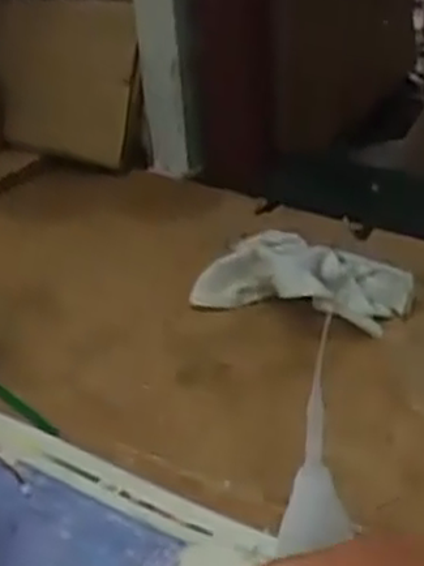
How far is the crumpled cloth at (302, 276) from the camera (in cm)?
54.9
